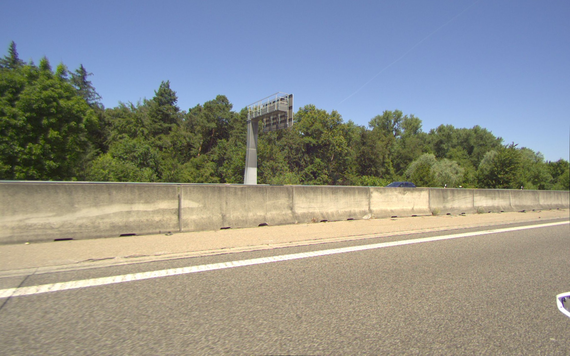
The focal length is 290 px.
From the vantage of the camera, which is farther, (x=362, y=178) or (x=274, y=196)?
(x=362, y=178)

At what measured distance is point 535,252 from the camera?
6361mm

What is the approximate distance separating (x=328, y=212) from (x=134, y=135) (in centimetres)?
5443

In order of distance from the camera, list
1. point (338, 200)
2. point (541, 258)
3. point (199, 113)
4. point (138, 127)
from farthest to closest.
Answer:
point (199, 113) > point (138, 127) > point (338, 200) > point (541, 258)

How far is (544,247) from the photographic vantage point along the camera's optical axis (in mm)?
6814

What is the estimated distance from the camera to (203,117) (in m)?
62.8

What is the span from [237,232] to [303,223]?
2389 millimetres

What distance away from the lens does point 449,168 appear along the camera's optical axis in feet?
232

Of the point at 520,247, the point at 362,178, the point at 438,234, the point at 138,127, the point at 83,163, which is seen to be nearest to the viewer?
the point at 520,247

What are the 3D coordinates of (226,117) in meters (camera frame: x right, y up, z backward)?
(-12.72, 12.81, -61.56)

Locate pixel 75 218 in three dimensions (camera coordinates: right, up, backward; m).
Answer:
(-4.60, -0.79, -6.35)

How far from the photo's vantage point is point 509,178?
58553mm

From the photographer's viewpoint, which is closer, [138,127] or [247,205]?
[247,205]

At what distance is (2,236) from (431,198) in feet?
46.3

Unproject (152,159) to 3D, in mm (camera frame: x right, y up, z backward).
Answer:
(-22352, 3347, -48326)

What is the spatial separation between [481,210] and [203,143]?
60368 mm

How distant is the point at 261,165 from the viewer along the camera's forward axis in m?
37.5

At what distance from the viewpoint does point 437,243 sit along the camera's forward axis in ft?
22.9

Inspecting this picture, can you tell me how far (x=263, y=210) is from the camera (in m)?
8.81

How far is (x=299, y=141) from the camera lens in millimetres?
72484

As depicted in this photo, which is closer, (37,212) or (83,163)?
(37,212)

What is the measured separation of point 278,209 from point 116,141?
161 ft

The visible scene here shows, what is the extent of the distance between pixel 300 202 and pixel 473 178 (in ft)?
221
